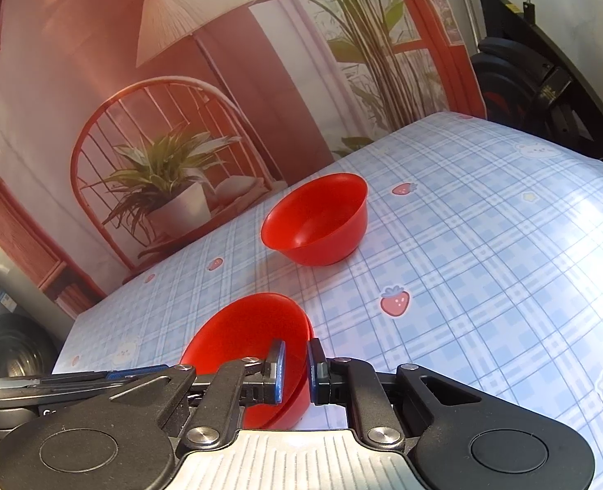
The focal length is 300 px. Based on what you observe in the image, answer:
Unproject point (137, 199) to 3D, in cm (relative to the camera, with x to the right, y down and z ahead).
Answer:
(-34.9, -10.3, 58.9)

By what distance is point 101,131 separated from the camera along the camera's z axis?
49.1cm

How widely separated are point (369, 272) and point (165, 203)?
493 millimetres

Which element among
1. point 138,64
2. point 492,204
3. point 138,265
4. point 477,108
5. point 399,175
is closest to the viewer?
point 492,204

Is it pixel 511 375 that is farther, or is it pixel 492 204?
pixel 492 204

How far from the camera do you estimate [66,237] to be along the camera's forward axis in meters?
0.589

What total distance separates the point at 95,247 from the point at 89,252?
0.027 m

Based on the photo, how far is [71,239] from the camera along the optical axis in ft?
1.954

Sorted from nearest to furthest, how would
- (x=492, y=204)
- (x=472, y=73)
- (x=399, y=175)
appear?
(x=492, y=204), (x=399, y=175), (x=472, y=73)

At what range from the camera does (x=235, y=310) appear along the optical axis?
0.213 meters

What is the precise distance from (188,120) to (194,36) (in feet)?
0.549

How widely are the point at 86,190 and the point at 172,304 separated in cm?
37.9

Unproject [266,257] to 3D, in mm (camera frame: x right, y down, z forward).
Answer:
(-43, 15, 380)

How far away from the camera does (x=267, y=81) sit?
0.518 metres

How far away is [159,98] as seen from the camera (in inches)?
19.29

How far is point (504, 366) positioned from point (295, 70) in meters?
0.559

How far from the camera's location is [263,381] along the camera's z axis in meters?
0.089

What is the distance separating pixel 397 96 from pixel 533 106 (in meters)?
0.330

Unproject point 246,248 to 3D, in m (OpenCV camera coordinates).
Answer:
(-0.076, 0.004, 0.424)

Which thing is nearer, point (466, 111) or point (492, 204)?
point (492, 204)

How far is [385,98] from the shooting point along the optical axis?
565 mm

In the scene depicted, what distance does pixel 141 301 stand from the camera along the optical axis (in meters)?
0.471

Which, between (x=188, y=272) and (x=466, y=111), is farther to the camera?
(x=466, y=111)
